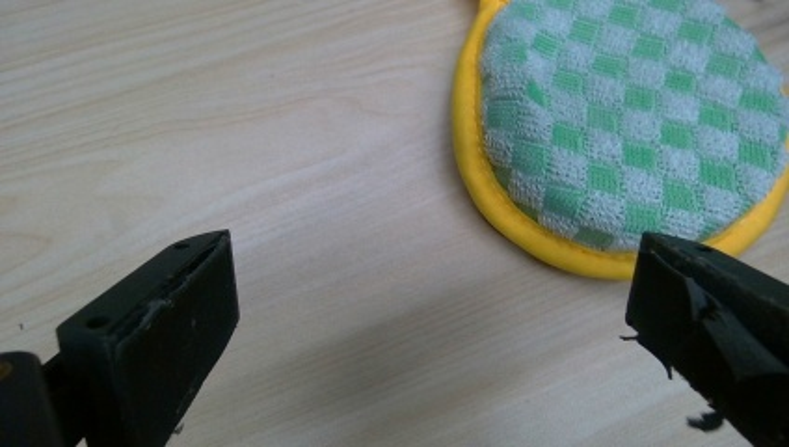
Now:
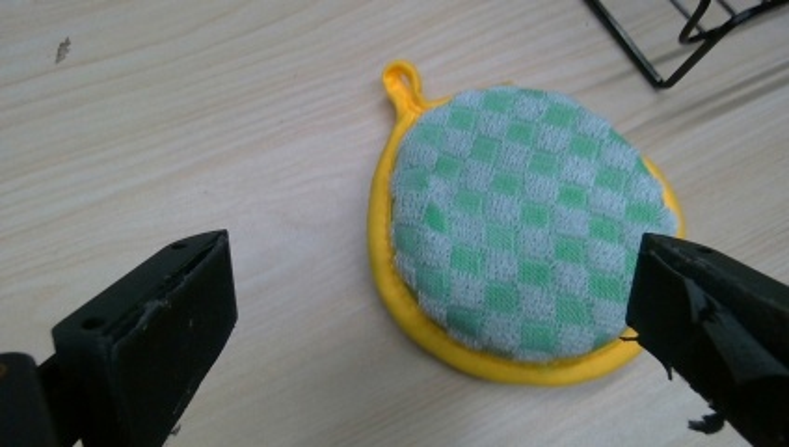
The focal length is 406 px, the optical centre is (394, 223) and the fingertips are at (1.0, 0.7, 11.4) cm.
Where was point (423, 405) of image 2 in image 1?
[503, 297]
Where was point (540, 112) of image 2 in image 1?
out of view
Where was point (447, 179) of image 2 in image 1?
[545, 57]
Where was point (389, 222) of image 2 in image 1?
[480, 101]
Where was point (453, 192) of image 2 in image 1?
[551, 71]
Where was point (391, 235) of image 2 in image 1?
[483, 113]
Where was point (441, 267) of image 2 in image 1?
[542, 140]
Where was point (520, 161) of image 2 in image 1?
[623, 44]
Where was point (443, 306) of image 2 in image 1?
[542, 183]
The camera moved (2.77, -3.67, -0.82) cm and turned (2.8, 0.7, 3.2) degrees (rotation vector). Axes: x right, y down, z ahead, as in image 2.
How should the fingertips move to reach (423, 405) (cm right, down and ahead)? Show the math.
Match in image 1: (503, 297)
Lens distortion: small
Without the rotation = (503, 297) rotated by (-2.8, -0.7, -3.2) degrees = (503, 311)
Parallax in y = 311 − 405 = -94 px
Pixels from centre = 311 − 223 = 88 px
Depth = (focal length × move down − pixels from centre × move ahead) / parallax = (406 × (-3.67) − 88 × (-0.82)) / (-94) = (-1490.02 − (-72.16)) / (-94) = -1417.86 / (-94) = 15.1 cm
Right of the camera = (x − centre x) × depth / focal length = (423 − 394) × 15.1 / 406 = 1.1 cm
Down from the camera = (y − centre y) × depth / focal length = (405 − 223) × 15.1 / 406 = 6.8 cm
From the fingertips = (right, down, depth) − fingertips = (1.1, 6.8, 15.1) − (1.0, 0.7, 11.4) = (0.1, 6.1, 3.7) cm
If I closed now, would that point be between the fingertips? no
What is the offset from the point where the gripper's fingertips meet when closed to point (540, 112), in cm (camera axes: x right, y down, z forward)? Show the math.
Match in image 1: out of view, so can't triangulate
Depth by eye ≈ 15.8 cm
Right of the camera = (x − centre x) × depth / focal length = (540 − 394) × 15.8 / 406 = 5.7 cm
Down from the camera = (y − centre y) × depth / focal length = (112 − 223) × 15.8 / 406 = -4.3 cm
From the fingertips = (right, down, depth) − fingertips = (5.7, -4.3, 15.8) − (1.0, 0.7, 11.4) = (4.7, -5.0, 4.4) cm
If I closed now, would that point be between the fingertips? no
